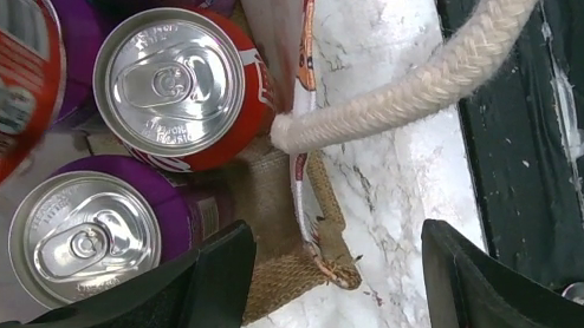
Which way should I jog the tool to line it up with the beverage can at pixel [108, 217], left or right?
left
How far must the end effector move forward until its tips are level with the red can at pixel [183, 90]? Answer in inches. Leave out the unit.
1.9
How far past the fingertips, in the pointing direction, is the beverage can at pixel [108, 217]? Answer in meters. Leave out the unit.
0.014
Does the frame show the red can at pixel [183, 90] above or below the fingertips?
above
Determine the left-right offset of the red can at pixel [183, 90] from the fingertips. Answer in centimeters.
left by 5.6
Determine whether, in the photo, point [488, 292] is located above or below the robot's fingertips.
below
